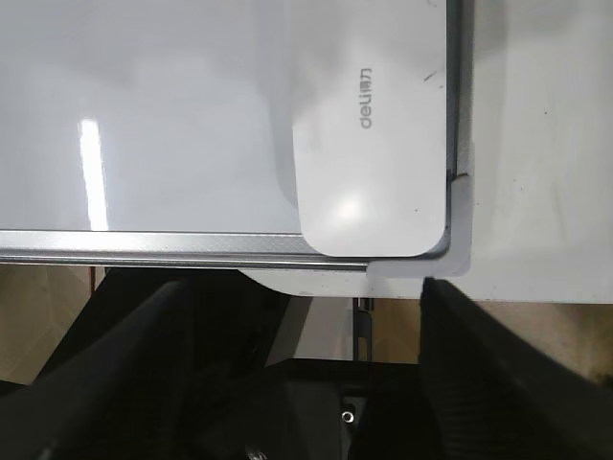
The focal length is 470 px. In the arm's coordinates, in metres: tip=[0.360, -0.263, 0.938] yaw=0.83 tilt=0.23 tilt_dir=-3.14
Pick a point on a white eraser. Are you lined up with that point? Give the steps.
White eraser: at (374, 134)
Spot straight below the gripper: (330, 224)
Error right in the picture ~ 0.017 m
Error up in the picture ~ 0.037 m
Picture right, in the arm's axes = (cos(yaw), sin(yaw)) = (cos(0.83), sin(0.83)) = (0.675, 0.738)
Picture up, in the arm's axes = (-sin(yaw), cos(yaw)) = (-0.738, 0.675)
Move = error right * picture right + error up * picture up = 0.017 * (0.675, 0.738) + 0.037 * (-0.738, 0.675) = (-0.016, 0.038) m
Target = tip + move = (0.360, -0.263) + (-0.016, 0.038) = (0.344, -0.225) m
Length of the move = sqrt((-0.016)**2 + 0.038**2) = 0.041 m
Lined up (within 0.02 m)? 0.041 >= 0.02, so no
